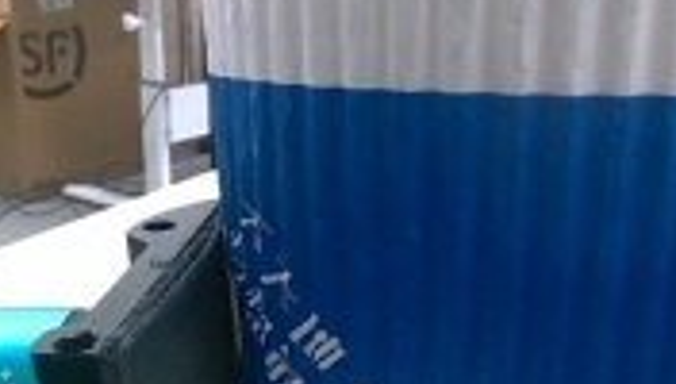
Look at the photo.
point 355,301 camera depth ... 0.072 metres
viewer distance to point 305,178 ... 0.073 metres
point 562,216 camera range ... 0.065 metres
